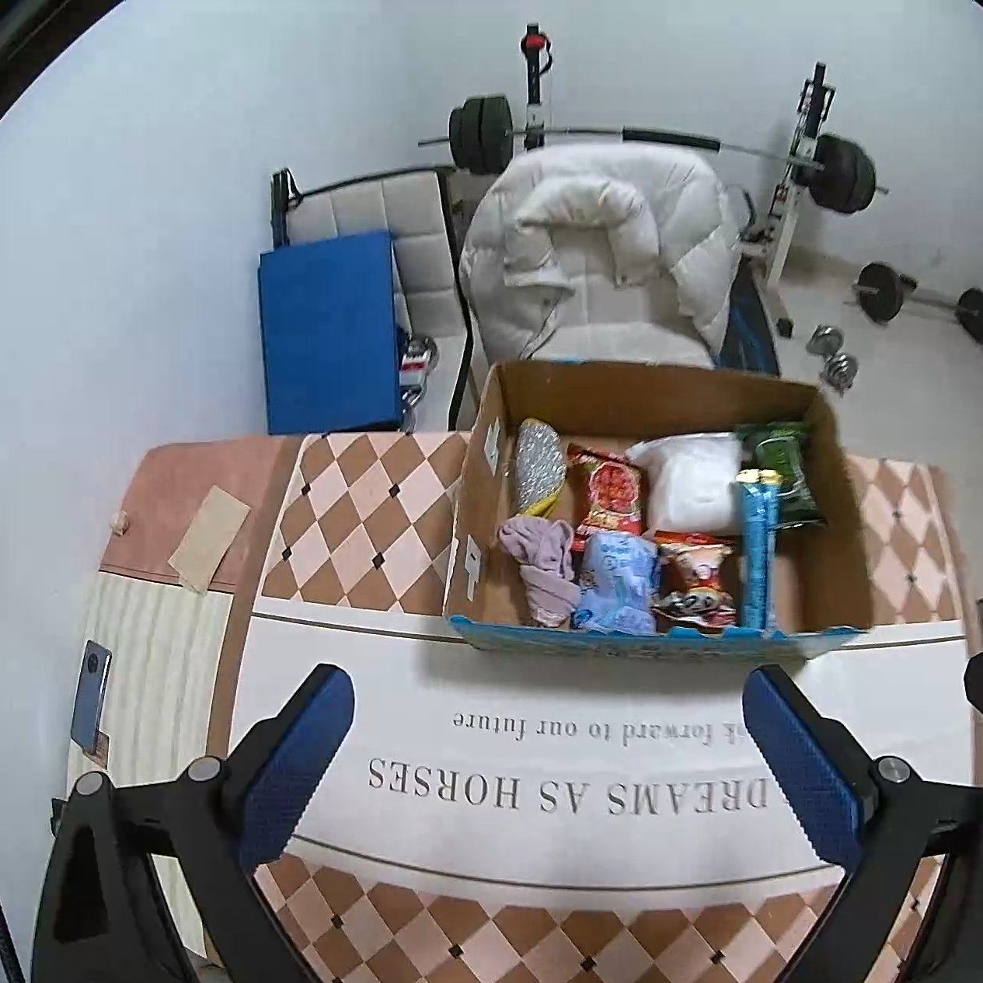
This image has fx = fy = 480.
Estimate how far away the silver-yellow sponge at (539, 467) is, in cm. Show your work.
True span ≈ 5.6 cm
Endpoints: (513, 467), (566, 467)
Span in the image = 566 − 513 = 53 px
Depth = focal length × true span / span in the image = 480 × 5.6 / 53 = 50.7 cm
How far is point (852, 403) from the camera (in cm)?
151.3
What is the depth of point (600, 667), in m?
0.440
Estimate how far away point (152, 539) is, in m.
0.520
